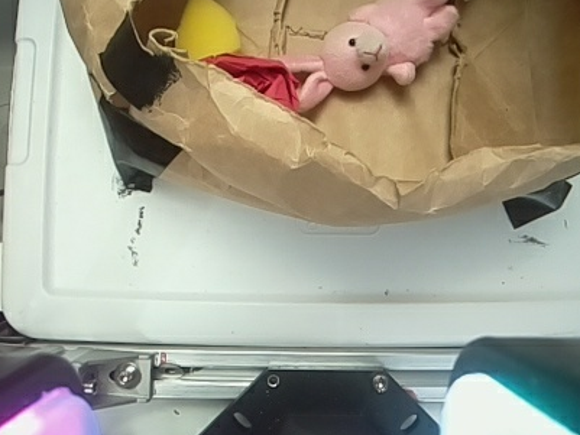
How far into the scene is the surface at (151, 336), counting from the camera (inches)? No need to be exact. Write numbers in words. Eleven inches.
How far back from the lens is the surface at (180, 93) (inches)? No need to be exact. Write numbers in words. Seven inches.
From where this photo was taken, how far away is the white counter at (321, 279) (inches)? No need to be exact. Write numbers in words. Eleven inches.
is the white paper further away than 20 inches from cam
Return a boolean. Not in this picture.
